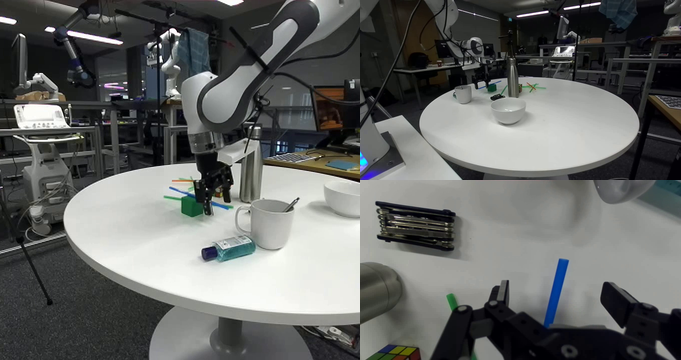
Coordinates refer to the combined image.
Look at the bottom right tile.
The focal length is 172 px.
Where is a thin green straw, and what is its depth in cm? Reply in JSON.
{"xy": [452, 302], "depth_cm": 22.4}
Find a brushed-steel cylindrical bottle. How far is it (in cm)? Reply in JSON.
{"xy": [377, 289], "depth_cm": 19.8}
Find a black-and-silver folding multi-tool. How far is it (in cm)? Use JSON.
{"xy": [416, 226], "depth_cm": 18.4}
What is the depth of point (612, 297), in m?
0.144
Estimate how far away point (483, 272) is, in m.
0.214
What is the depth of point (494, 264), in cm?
20.9
